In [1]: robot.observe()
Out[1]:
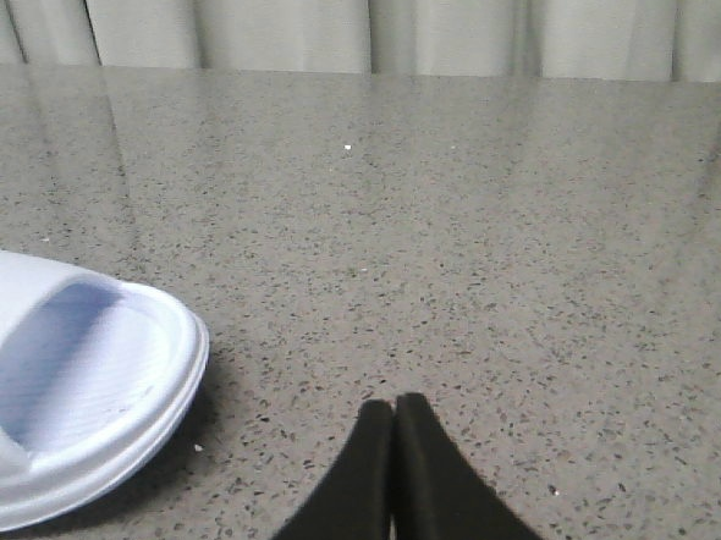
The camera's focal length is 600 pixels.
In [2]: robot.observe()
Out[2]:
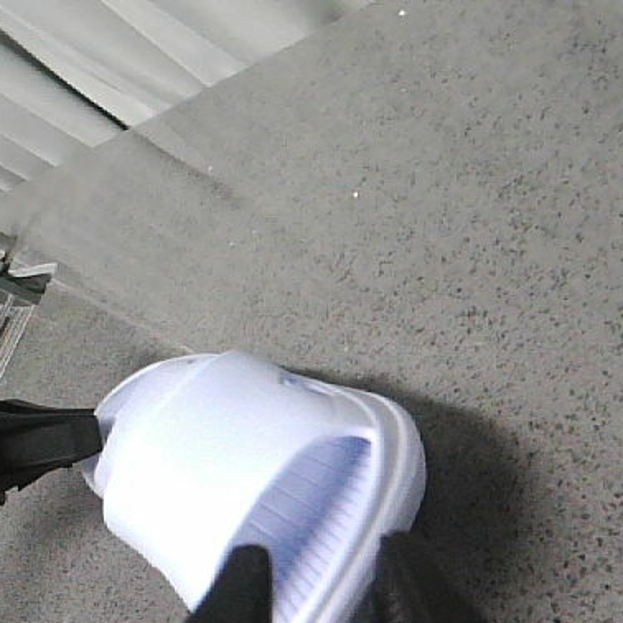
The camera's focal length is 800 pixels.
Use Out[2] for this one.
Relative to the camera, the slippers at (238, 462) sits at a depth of 27 cm.
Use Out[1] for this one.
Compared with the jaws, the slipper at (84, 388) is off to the left.
